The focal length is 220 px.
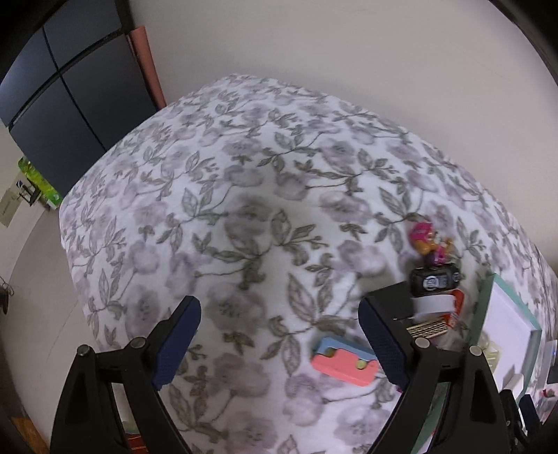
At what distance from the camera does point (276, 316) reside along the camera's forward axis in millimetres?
228

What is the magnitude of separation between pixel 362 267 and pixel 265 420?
215 mm

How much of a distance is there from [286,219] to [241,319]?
0.139 m

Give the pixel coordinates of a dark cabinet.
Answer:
(70, 105)

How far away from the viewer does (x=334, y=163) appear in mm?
326

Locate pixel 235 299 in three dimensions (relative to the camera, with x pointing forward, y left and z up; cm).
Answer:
(23.8, 4.9, -6.8)

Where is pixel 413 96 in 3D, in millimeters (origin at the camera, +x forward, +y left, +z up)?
(313, -288, 306)

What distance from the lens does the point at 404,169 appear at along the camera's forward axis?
12.48 inches

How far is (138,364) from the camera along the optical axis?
0.055m

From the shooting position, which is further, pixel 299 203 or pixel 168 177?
pixel 168 177

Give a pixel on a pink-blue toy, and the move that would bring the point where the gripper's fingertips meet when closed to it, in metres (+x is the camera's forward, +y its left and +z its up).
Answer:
[344, 363], offset (0.052, -0.066, -0.089)

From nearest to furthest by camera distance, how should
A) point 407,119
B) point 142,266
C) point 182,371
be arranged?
point 182,371 < point 142,266 < point 407,119

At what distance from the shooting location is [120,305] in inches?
9.28

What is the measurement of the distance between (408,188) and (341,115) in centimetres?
22.6

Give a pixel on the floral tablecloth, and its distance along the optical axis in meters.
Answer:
(244,175), 0.323 meters

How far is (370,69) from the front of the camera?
1.084 ft

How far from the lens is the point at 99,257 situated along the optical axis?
0.896ft

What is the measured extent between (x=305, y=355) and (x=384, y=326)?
0.154 meters

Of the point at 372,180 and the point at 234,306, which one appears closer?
the point at 234,306

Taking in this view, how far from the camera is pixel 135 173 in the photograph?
35.6 cm
